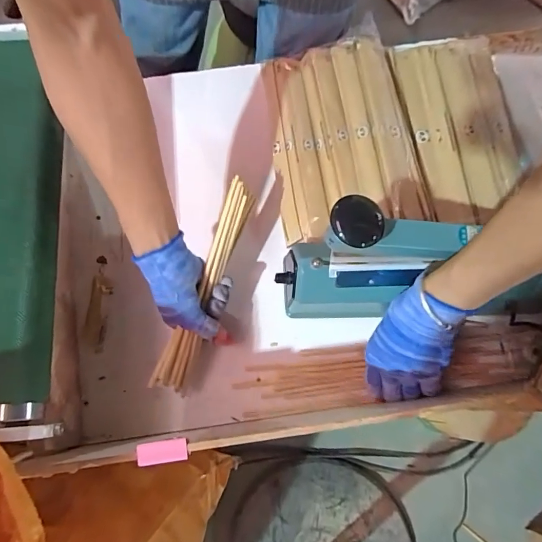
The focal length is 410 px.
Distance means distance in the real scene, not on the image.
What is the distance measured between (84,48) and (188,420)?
0.374 meters

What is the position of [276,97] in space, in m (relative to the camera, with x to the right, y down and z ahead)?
(0.005, -0.241, 0.579)

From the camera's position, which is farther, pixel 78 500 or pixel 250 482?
pixel 250 482

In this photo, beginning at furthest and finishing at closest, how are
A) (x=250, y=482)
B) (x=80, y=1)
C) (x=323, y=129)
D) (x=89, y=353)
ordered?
(x=250, y=482) → (x=323, y=129) → (x=89, y=353) → (x=80, y=1)

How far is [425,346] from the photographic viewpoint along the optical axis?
1.346 feet

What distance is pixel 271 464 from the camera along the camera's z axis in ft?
2.921

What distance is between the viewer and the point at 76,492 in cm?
60.8

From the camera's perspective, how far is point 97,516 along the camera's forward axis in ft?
1.947

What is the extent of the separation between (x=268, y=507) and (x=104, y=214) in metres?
0.690

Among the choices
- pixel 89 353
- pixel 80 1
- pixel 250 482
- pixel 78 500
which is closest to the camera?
pixel 80 1

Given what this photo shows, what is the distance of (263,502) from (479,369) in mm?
572

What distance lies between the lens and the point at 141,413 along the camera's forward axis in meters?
0.458

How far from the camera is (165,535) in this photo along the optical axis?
2.046 ft

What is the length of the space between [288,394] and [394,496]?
1.896ft

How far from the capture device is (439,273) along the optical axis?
0.378 metres

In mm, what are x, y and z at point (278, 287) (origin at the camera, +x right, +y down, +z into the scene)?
(8, 22, 514)

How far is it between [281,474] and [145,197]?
28.66 inches

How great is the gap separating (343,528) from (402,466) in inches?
7.31

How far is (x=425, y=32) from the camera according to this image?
4.473 feet

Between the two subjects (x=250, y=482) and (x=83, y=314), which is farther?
(x=250, y=482)

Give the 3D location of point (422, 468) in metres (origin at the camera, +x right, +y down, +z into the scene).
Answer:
(0.329, 0.435, 0.908)

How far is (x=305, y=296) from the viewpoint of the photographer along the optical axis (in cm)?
45.2
